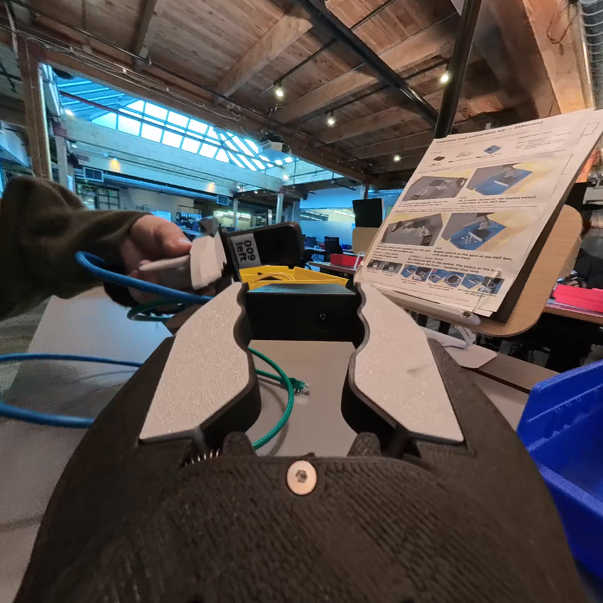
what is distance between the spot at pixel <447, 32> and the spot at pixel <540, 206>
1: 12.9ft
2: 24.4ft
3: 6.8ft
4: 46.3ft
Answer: 1
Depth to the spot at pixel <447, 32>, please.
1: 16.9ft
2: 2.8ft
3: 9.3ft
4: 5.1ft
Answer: 3
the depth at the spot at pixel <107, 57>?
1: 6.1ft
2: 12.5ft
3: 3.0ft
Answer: 2
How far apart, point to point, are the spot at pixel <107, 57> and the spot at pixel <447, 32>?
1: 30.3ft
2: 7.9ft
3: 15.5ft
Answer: 3
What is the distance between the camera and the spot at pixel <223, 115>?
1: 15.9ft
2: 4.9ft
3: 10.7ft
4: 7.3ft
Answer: 1
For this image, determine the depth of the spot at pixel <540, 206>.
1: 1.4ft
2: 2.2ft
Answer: 1
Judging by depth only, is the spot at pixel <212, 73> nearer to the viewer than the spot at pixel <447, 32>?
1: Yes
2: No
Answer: 2
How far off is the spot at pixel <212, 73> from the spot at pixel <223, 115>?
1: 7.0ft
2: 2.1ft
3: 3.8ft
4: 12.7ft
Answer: 2
